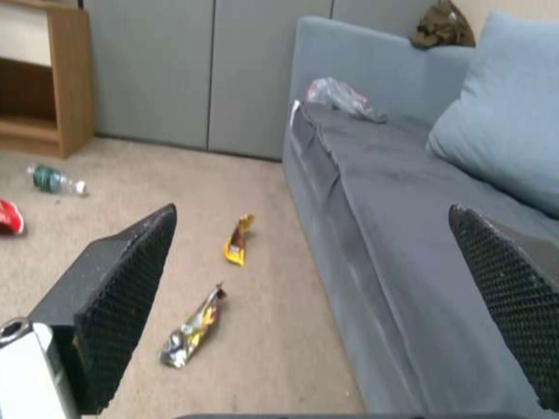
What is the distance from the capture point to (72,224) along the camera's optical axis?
3.202 ft

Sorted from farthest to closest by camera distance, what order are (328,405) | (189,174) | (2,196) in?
(189,174)
(2,196)
(328,405)

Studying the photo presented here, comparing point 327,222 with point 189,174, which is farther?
point 189,174

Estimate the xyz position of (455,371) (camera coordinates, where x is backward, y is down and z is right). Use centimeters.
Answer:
(-34.0, 13.7, 19.9)

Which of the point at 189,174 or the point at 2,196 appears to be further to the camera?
the point at 189,174

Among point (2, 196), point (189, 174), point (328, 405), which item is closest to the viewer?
point (328, 405)

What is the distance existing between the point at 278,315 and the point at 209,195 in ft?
2.114

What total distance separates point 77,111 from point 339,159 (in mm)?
1290

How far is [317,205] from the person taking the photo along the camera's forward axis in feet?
2.975

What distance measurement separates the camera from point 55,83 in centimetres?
126.4

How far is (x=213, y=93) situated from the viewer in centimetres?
167.6

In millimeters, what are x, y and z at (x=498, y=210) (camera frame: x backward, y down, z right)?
(-677, 2, 493)

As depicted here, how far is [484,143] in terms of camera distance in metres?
0.850

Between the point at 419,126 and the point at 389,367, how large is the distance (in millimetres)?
1117

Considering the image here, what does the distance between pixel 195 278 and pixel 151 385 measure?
0.975 feet

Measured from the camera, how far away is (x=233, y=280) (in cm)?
88.9

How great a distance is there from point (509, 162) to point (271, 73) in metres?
1.186

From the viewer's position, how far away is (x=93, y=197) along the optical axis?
44.86 inches

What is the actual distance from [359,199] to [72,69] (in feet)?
4.472

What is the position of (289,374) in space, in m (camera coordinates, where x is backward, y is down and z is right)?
(-0.658, 0.265, 0.020)

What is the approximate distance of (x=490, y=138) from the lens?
843mm

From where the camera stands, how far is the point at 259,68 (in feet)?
5.424

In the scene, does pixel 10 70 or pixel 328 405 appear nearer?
pixel 328 405
